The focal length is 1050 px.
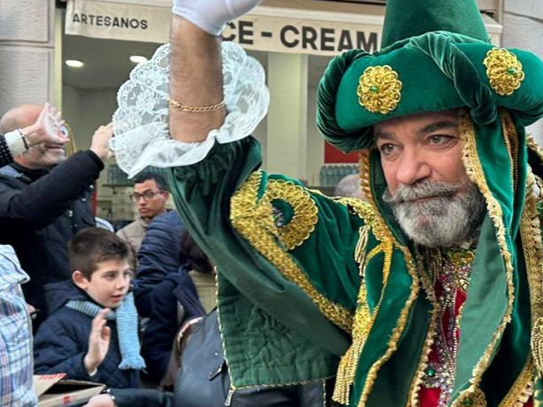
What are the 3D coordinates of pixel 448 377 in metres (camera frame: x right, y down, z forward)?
(0.33, 0.33, 1.94)

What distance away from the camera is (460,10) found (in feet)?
6.49

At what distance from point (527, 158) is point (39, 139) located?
226cm

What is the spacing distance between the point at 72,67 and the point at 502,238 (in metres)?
8.39

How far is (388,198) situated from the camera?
1997mm

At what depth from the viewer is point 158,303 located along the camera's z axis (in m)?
4.35

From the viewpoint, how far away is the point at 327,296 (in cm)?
199

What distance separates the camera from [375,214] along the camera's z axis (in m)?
2.04

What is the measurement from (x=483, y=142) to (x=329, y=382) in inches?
23.6

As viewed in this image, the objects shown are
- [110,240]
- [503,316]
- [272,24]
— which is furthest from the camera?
[272,24]

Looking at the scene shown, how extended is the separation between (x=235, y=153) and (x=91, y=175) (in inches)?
82.1

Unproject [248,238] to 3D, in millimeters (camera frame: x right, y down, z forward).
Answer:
(-40, 63, 1897)

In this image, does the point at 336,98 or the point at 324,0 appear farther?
the point at 324,0

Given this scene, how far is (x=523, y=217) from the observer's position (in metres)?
1.90

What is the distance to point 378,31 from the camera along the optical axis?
32.7ft

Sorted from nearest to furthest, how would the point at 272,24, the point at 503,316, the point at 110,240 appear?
the point at 503,316
the point at 110,240
the point at 272,24

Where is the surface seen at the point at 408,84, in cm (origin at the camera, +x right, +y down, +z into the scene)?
(24, -21, 186)

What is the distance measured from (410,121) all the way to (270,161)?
842 centimetres

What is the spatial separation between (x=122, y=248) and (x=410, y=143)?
6.83ft

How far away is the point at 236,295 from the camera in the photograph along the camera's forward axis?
6.66ft

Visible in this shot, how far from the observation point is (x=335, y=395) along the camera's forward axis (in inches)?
78.2

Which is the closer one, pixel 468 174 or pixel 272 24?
pixel 468 174

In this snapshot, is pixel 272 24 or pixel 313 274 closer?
pixel 313 274
